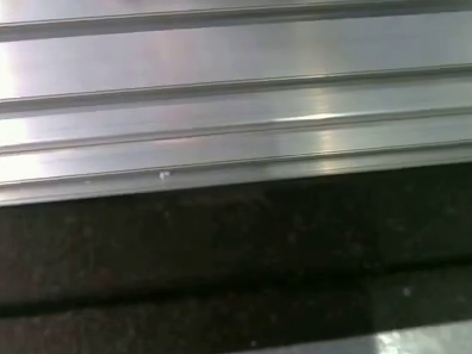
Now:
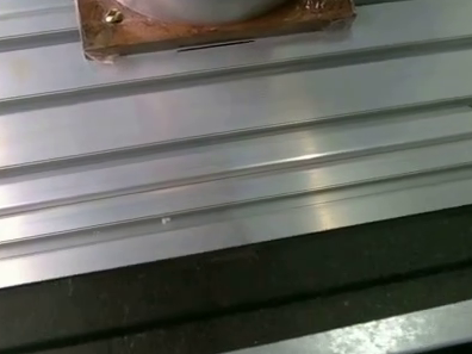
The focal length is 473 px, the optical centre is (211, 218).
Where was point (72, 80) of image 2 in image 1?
[70, 9]
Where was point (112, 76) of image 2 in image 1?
[116, 8]
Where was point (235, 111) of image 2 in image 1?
[251, 58]
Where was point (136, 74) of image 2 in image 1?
[143, 7]
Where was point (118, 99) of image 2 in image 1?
[120, 34]
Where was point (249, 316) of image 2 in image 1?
[257, 299]
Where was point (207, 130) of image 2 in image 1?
[218, 77]
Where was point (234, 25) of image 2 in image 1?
out of view
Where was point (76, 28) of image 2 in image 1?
out of view
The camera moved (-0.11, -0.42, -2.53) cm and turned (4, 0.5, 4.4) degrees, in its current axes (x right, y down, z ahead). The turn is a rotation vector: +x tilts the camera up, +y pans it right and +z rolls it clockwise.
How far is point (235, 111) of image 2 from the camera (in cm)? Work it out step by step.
Match in image 1: (251, 58)
Lens distortion: small
Corrected for the turn = (251, 58) rotated by (-4, -0.5, -4.4) degrees = (235, 92)
Disparity in y = 92 - 111 = -19 px
Pixels from centre = 92 - 218 = -126 px
Depth = (focal length * move down - pixels from centre * move ahead) / disparity = (473 * (-0.42) - (-126) * (-2.53)) / (-19) = (-198.66 - 318.78) / (-19) = -517.44 / (-19) = 27.2 cm
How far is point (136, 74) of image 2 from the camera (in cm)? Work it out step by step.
Match in image 1: (143, 7)
Lens distortion: small
Corrected for the turn = (143, 7) rotated by (-4, -0.5, -4.4) degrees = (126, 51)
Disparity in y = 51 - 74 = -23 px
Pixels from centre = 51 - 218 = -167 px
Depth = (focal length * move down - pixels from centre * move ahead) / disparity = (473 * (-0.42) - (-167) * (-2.53)) / (-23) = (-198.66 - 422.51) / (-23) = -621.17 / (-23) = 27.0 cm
